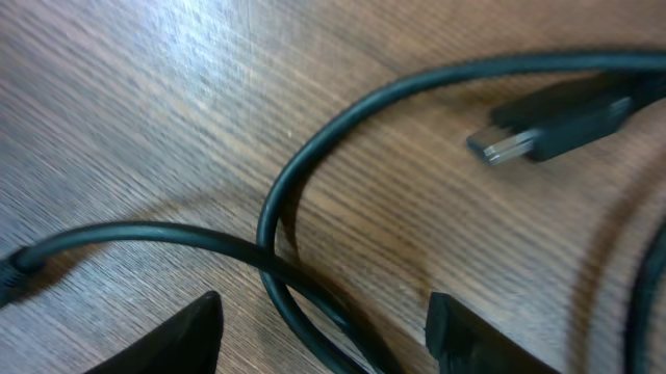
Approaching the chunky black plug at [15, 275] to sweep it over to the small USB plug at [556, 119]: come at it from the right or left, in camera terms? Return JSON.
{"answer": "left"}
To find the chunky black plug at [15, 275] in the image after spotting the small USB plug at [556, 119], should I look left or right? Return JSON.
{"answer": "left"}
